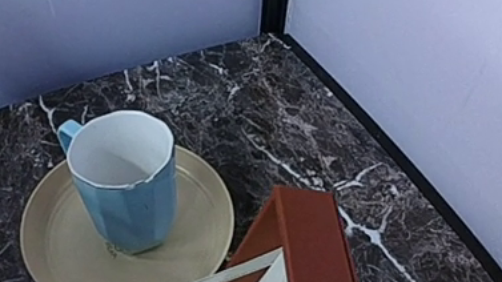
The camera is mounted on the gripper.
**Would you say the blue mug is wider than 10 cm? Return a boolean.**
False

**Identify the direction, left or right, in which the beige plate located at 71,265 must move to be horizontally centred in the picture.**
Right

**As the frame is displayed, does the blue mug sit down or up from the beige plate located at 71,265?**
Up

